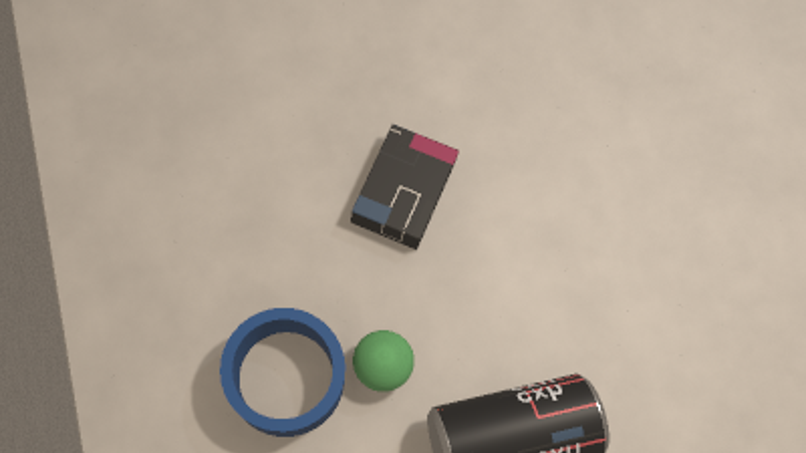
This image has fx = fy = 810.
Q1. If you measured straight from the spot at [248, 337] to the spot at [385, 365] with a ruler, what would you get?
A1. 0.108 m.

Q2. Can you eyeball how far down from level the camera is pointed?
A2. 70°.

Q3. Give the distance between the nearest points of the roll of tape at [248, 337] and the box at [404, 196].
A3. 0.096 m.

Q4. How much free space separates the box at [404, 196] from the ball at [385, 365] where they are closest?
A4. 0.080 m.

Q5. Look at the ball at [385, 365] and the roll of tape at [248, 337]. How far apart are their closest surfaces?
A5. 0.007 m.

